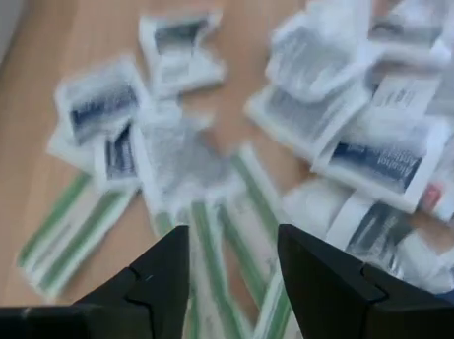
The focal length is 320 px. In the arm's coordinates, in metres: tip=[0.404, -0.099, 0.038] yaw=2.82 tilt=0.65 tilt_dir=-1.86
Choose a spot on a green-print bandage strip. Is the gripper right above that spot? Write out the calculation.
Green-print bandage strip: pixel (200, 212)
Going straight down, the gripper lands at: (225, 246)
Gap right in the image ~ -0.012 m
Gap up in the image ~ 0.016 m
Image right, in the arm's axes = (cos(yaw), sin(yaw)) = (cos(2.82), sin(2.82)) = (-0.949, 0.316)
Image up, in the arm's axes = (-sin(yaw), cos(yaw)) = (-0.316, -0.949)
Move = gap right * image right + gap up * image up = -0.012 * (-0.949, 0.316) + 0.016 * (-0.316, -0.949) = (0.006, -0.019) m
Target = tip + move = (0.404, -0.099) + (0.006, -0.019) = (0.410, -0.118) m
Length of the move = sqrt(0.006**2 + (-0.019)**2) = 0.01992 m
Lined up (within 0.02 m)? 0.01992 < 0.02, so yes
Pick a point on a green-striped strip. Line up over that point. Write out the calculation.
Green-striped strip: pixel (62, 205)
Going straight down, the gripper lands at: (225, 246)
Gap right in the image ~ -0.081 m
Gap up in the image ~ 0.022 m
Image right, in the arm's axes = (cos(yaw), sin(yaw)) = (cos(2.82), sin(2.82)) = (-0.949, 0.316)
Image up, in the arm's axes = (-sin(yaw), cos(yaw)) = (-0.316, -0.949)
Move = gap right * image right + gap up * image up = -0.081 * (-0.949, 0.316) + 0.022 * (-0.316, -0.949) = (0.070, -0.046) m
Target = tip + move = (0.404, -0.099) + (0.070, -0.046) = (0.474, -0.145) m
Length of the move = sqrt(0.070**2 + (-0.046)**2) = 0.084 m
Lined up to begin with (within 0.02 m)? 0.084 >= 0.02, so no
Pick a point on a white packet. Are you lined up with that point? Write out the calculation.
White packet: pixel (101, 96)
Going straight down, the gripper lands at: (225, 246)
Gap right in the image ~ -0.067 m
Gap up in the image ~ 0.083 m
Image right, in the arm's axes = (cos(yaw), sin(yaw)) = (cos(2.82), sin(2.82)) = (-0.949, 0.316)
Image up, in the arm's axes = (-sin(yaw), cos(yaw)) = (-0.316, -0.949)
Move = gap right * image right + gap up * image up = -0.067 * (-0.949, 0.316) + 0.083 * (-0.316, -0.949) = (0.037, -0.100) m
Target = tip + move = (0.404, -0.099) + (0.037, -0.100) = (0.441, -0.199) m
Length of the move = sqrt(0.037**2 + (-0.100)**2) = 0.107 m
Lined up (within 0.02 m)? 0.107 >= 0.02, so no
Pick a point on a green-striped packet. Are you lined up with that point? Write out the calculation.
Green-striped packet: pixel (88, 209)
Going straight down, the gripper lands at: (225, 246)
Gap right in the image ~ -0.067 m
Gap up in the image ~ 0.019 m
Image right, in the arm's axes = (cos(yaw), sin(yaw)) = (cos(2.82), sin(2.82)) = (-0.949, 0.316)
Image up, in the arm's axes = (-sin(yaw), cos(yaw)) = (-0.316, -0.949)
Move = gap right * image right + gap up * image up = -0.067 * (-0.949, 0.316) + 0.019 * (-0.316, -0.949) = (0.058, -0.039) m
Target = tip + move = (0.404, -0.099) + (0.058, -0.039) = (0.462, -0.138) m
Length of the move = sqrt(0.058**2 + (-0.039)**2) = 0.070 m
Lined up (within 0.02 m)? 0.070 >= 0.02, so no
